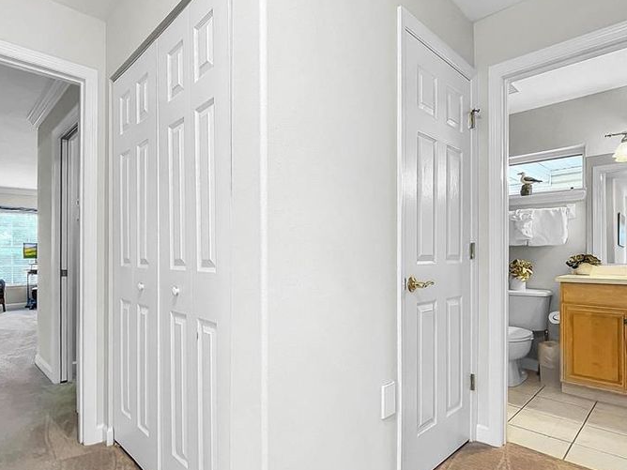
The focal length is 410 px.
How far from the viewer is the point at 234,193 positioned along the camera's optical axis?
127 centimetres

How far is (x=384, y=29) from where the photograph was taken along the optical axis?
168 centimetres

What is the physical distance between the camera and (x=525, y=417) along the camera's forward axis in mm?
2631

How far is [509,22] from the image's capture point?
2280 mm

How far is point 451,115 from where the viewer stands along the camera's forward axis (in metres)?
2.15

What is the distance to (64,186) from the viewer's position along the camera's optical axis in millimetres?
3304

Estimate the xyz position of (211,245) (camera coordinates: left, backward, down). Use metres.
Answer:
(0.35, -1.40, 0.04)

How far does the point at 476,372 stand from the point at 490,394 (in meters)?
0.12

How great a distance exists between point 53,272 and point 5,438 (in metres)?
1.41

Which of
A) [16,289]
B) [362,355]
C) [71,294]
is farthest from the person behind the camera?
[16,289]

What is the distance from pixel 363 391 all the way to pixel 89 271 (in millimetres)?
1599

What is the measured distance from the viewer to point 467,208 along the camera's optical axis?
2256mm

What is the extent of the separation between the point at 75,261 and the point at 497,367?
316 centimetres

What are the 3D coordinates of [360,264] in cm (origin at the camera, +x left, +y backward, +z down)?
(-17, -151, 11)

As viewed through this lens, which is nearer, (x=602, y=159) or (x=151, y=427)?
(x=151, y=427)

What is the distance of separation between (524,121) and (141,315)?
3630 millimetres

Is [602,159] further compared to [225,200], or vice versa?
[602,159]

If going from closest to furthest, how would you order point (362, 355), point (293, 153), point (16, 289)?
point (293, 153) < point (362, 355) < point (16, 289)

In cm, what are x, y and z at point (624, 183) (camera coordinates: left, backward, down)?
(-243, -336, -40)

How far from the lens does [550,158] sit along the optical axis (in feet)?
12.1

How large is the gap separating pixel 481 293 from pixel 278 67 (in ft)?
5.50

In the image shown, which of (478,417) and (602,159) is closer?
(478,417)

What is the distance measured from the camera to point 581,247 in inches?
137
